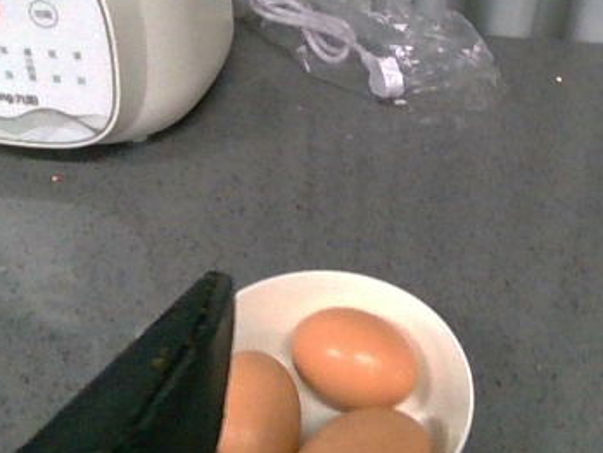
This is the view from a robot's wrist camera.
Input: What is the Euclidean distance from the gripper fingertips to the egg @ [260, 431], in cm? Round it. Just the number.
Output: 18
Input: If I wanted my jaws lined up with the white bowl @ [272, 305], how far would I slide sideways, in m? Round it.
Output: left 0.05
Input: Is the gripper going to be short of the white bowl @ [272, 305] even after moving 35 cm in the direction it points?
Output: no
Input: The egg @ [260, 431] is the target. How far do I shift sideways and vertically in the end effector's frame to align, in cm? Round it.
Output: left 4, then down 15
